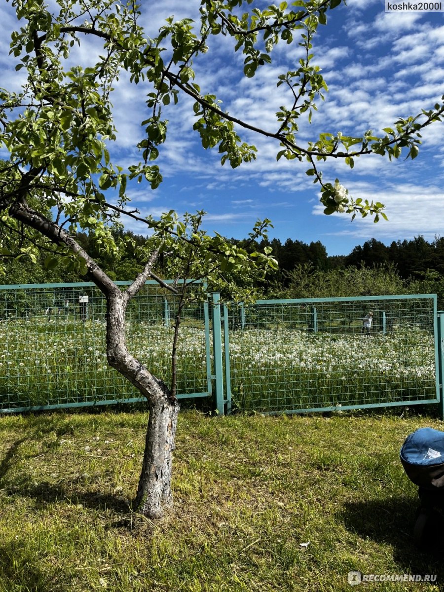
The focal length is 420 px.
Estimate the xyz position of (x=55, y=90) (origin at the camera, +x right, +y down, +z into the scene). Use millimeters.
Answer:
(-790, -975, 1973)

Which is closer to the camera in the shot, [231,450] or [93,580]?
[93,580]

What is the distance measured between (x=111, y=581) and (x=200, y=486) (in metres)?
1.14

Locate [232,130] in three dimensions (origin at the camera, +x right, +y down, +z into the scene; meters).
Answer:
(0.06, -1.01, 2.54)

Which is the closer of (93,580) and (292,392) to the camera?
(93,580)

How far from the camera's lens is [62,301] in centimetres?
543

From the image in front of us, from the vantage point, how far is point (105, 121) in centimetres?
180

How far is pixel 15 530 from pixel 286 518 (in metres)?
1.89

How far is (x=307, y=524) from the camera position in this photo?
2902 millimetres

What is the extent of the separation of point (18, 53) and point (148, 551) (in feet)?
11.3

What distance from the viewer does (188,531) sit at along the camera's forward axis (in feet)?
9.29

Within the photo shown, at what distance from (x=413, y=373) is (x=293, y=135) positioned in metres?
4.85

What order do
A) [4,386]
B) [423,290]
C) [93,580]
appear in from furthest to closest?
[423,290] → [4,386] → [93,580]

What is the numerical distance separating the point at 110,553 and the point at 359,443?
2925 millimetres

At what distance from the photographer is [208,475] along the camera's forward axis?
3.63 metres

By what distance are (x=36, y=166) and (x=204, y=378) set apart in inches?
165

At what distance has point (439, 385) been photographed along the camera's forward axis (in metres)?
5.75

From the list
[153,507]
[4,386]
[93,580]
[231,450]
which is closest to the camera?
[93,580]

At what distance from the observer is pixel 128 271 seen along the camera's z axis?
64.0 feet

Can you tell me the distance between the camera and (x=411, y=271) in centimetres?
3962

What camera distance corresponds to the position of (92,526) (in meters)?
2.90

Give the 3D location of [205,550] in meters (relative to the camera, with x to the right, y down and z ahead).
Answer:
(-0.10, 1.60, 2.61)

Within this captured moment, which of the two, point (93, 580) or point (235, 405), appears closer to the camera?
point (93, 580)
